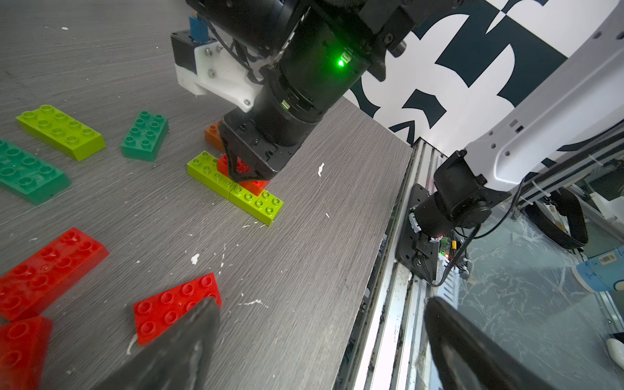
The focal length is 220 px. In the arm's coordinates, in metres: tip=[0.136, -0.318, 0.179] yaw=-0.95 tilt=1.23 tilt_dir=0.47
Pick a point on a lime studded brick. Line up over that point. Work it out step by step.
Lime studded brick: pixel (70, 141)
Where the gripper would land: (250, 358)
Offset right in the image ~ -0.228 m
Offset up in the image ~ 0.162 m
Image right, in the arm's axes = (cos(yaw), sin(yaw)) = (cos(-0.95), sin(-0.95)) = (0.582, -0.813)
Image up, in the arm's axes = (-sin(yaw), cos(yaw)) = (0.813, 0.582)
Move = offset right * image right + offset up * image up = -0.228 * (0.582, -0.813) + 0.162 * (0.813, 0.582) = (-0.001, 0.280) m
Goal = tip + move = (0.136, -0.318) + (-0.001, 0.280) = (0.135, -0.038) m
Length of the move = sqrt((-0.001)**2 + 0.280**2) = 0.280 m
Lined up before moving (within 0.02 m)? 0.280 >= 0.02, so no
